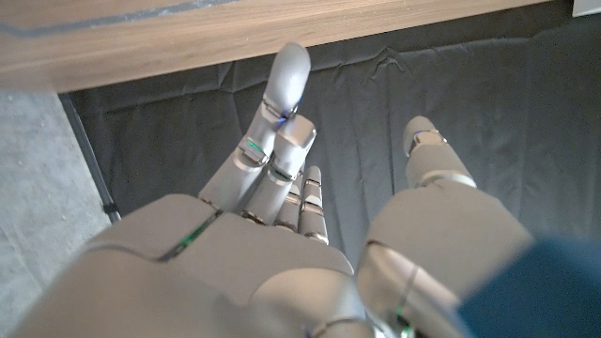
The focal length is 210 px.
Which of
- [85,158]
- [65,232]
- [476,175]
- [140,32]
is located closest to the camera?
[140,32]

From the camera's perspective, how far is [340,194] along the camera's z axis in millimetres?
580

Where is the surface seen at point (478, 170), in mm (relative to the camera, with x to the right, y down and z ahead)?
(497, -16, 597)

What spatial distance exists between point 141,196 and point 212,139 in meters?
0.238

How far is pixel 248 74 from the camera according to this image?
498 mm

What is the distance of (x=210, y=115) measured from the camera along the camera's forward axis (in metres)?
0.511

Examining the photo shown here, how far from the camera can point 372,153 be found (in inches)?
22.20

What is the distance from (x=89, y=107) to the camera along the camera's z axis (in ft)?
1.604

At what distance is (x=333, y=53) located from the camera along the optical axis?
0.506m

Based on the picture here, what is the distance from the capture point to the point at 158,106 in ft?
1.631

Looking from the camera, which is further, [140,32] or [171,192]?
[171,192]

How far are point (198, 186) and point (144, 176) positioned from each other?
0.136 meters

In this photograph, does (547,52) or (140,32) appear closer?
(140,32)

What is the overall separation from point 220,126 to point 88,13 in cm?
29.9

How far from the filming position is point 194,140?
1.708ft

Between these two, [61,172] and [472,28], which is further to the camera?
[472,28]

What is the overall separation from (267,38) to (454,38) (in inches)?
18.62

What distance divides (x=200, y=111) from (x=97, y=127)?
0.247 metres

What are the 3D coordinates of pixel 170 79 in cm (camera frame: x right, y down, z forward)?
(-30.8, -20.7, 48.3)

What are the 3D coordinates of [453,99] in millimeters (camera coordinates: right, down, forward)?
(393, -186, 553)

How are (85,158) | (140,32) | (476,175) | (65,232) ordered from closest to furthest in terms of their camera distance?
1. (140,32)
2. (65,232)
3. (85,158)
4. (476,175)

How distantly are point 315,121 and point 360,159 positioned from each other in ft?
0.496

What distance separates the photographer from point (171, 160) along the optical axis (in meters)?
0.528
